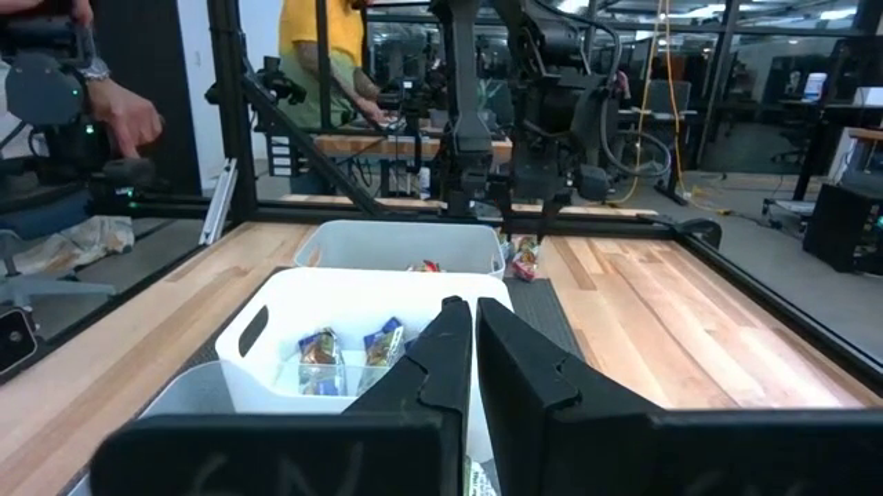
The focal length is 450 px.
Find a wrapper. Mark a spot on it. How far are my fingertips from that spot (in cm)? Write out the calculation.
Where the fingertips would meet: pixel (484, 324), depth ≈ 10.9 cm
Wrapper: pixel (323, 374), depth ≈ 34.2 cm
Forward = object depth - fingertip depth = 34.2 - 10.9 = 23.3 cm
Right of the fingertips ≈ -10.0 cm
Down from the fingertips ≈ 7.7 cm
Total distance = √(forward² + right² + down²) = √(23.3² + (-10.0)² + 7.7²) = 26.5 cm
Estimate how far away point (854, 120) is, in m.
3.125
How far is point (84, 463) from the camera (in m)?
0.288
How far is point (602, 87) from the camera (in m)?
0.471
